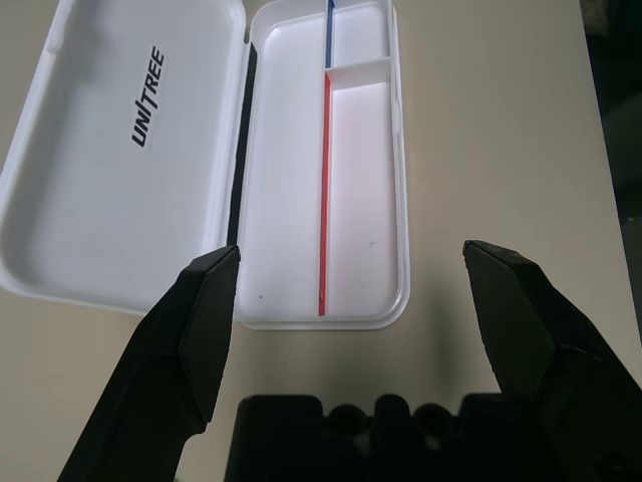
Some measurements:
Query: How far does the camera sit from point x=12, y=19, in mm?
Result: The camera is 332 millimetres from point x=12, y=19.
Query: depth of point x=285, y=178
Answer in mm.
Result: 204 millimetres, roughly.
Query: How far would I have to move to get from point x=620, y=158 to point x=269, y=386 in a straight line, in mm?
Result: Around 183 millimetres, point to point.
Query: how far away is point x=620, y=158 from the camera in this shot
Answer in mm.
Result: I'd estimate 172 millimetres.
Query: Which would the camera see as farther away: point x=42, y=369 or point x=269, y=386?
Result: My answer is point x=42, y=369.
